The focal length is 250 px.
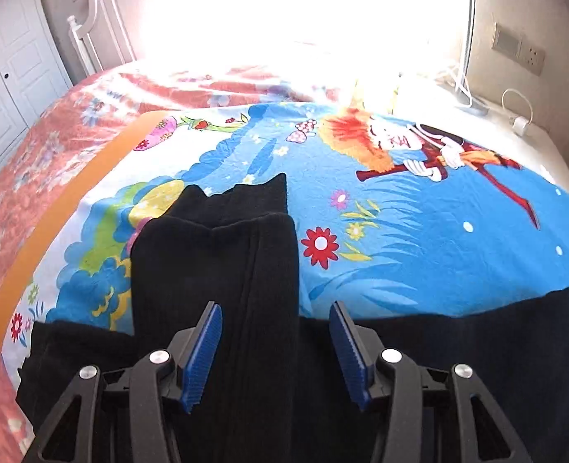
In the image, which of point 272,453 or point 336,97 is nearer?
point 272,453

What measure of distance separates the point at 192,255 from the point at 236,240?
4.0 cm

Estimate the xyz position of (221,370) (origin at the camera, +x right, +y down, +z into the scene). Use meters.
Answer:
(-0.040, 0.088, 0.141)

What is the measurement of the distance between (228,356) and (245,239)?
92 millimetres

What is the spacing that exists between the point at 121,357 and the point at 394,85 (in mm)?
728

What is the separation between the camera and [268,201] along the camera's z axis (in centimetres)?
24.0

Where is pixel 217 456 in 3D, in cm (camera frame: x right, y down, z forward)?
(-4.0, 13.5, 10.5)

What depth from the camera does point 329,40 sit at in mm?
525

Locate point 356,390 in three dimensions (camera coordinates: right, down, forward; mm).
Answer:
(24, 52, 70)

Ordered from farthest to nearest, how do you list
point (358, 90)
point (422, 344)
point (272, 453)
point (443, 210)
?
1. point (358, 90)
2. point (443, 210)
3. point (422, 344)
4. point (272, 453)

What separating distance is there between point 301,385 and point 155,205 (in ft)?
0.867

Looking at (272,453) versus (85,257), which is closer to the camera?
(272,453)

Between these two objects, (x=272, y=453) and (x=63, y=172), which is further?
(x=63, y=172)

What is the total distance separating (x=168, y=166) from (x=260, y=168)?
0.491 ft

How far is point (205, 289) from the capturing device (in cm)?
18.0

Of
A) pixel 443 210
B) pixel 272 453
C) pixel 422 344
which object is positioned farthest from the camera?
pixel 443 210

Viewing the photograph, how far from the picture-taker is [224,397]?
13.0 centimetres

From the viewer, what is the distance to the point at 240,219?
22.2 centimetres

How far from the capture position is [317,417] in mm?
126

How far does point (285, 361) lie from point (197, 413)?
68 millimetres

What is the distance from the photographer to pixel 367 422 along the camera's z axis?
0.120m

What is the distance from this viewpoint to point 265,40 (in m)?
0.609

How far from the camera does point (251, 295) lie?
0.556 ft
